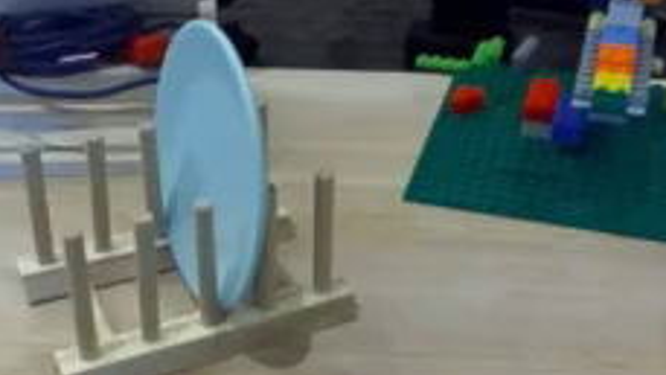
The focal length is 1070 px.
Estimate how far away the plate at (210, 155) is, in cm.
41.2
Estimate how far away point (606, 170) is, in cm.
54.4
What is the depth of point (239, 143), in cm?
39.4
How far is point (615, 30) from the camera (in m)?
0.506
